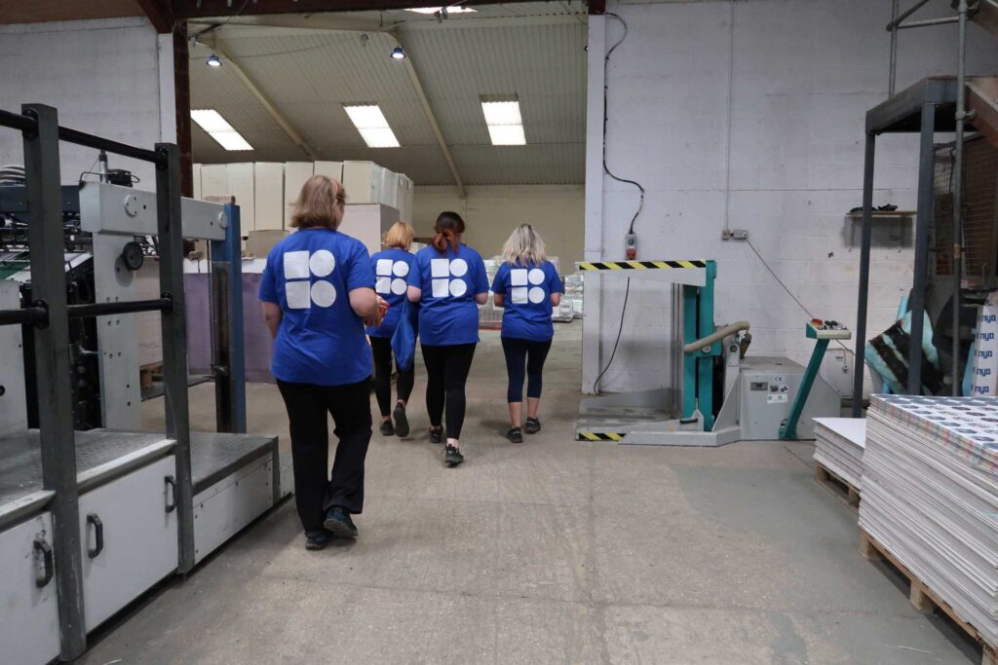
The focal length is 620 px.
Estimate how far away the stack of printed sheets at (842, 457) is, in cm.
330.3
